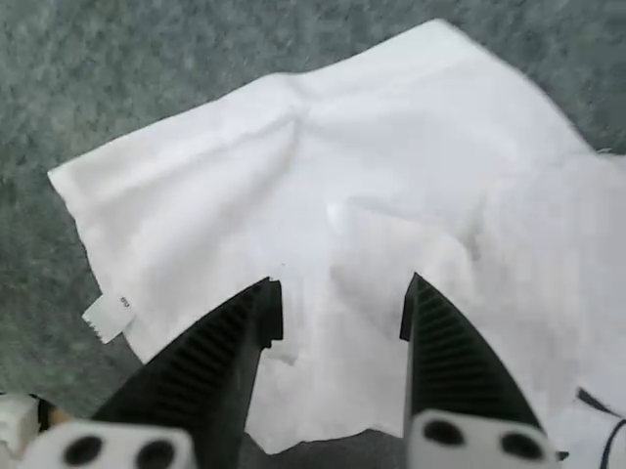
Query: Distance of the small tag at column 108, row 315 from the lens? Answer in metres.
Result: 0.191 metres
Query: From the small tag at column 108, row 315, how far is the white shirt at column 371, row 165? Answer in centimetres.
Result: 12.7 centimetres
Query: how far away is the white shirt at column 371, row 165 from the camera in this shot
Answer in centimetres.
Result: 16.5 centimetres
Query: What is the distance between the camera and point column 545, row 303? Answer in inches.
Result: 6.8 inches
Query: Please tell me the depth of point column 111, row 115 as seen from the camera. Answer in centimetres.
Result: 16.5 centimetres
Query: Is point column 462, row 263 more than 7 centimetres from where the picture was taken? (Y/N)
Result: Y
